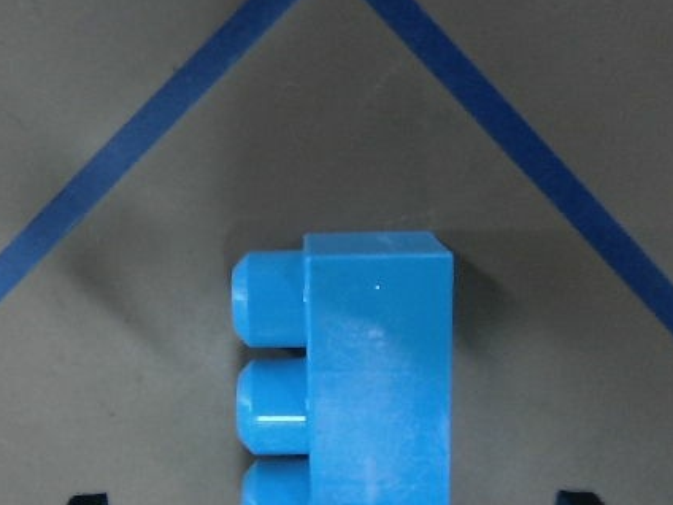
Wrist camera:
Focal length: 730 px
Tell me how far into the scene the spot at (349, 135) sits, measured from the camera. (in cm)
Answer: 20.4 cm from the camera.
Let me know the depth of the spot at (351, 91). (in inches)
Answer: That's 7.9 in.
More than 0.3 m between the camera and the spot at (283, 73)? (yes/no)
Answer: No.
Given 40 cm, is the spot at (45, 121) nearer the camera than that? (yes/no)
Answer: Yes.
